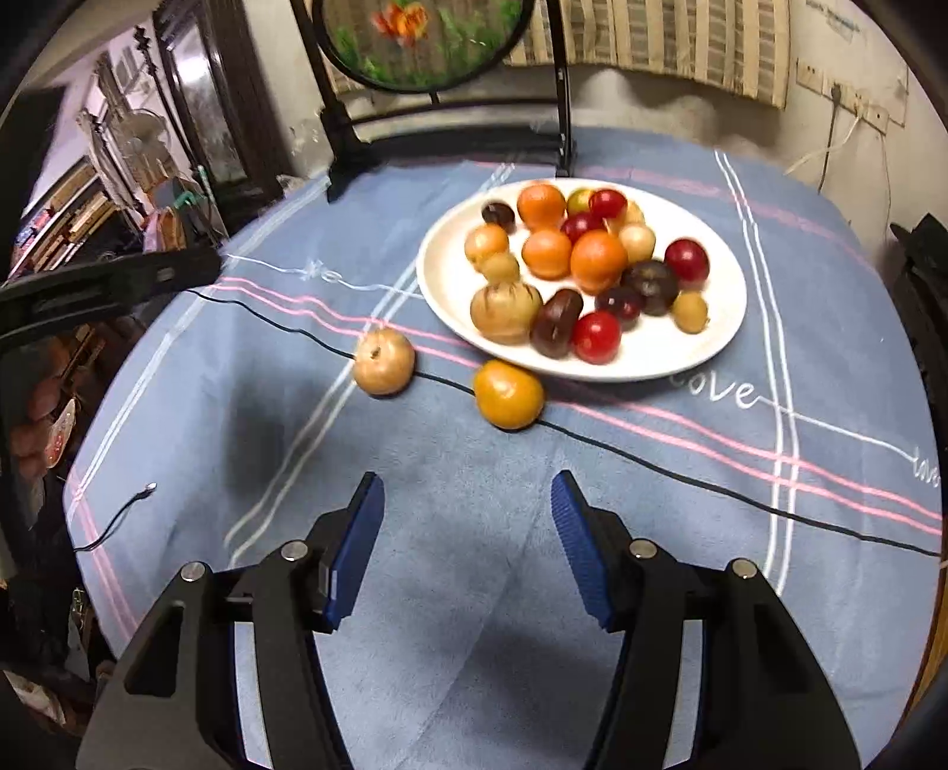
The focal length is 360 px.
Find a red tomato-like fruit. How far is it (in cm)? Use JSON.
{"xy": [597, 332], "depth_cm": 20.0}
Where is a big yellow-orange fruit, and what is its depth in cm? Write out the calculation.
Location: (508, 394)
Edge pixels: (473, 381), (540, 412)
Size in the image = sqrt((540 - 473)**2 + (412 - 381)**2) = 74 px
True size ~ 4.2 cm
Depth = focal length * true size / size in the image = 360 * 4.2 / 74 = 20.4 cm
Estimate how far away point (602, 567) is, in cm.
7.1
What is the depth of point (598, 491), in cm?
18.1
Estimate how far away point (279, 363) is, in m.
0.282
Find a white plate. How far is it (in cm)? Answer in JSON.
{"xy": [653, 351], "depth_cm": 21.6}
